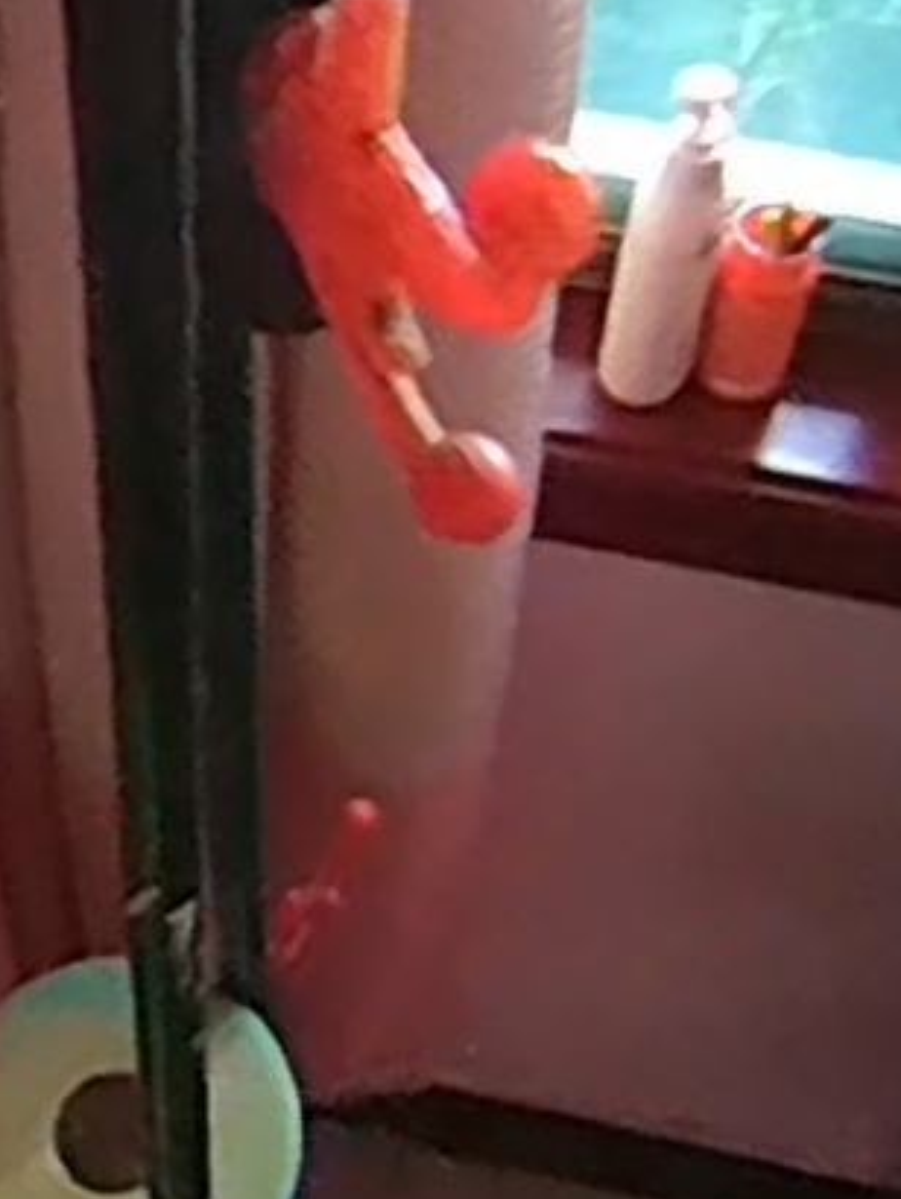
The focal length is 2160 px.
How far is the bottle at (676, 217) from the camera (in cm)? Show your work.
Edge pixels: (717, 64), (632, 412)
Actual size ≈ 18.0 cm
Apparent size = √((717 − 632)² + (412 − 64)²) = 358 px
Depth = focal length × actual size / apparent size = 2160 × 18.0 / 358 = 108.6 cm
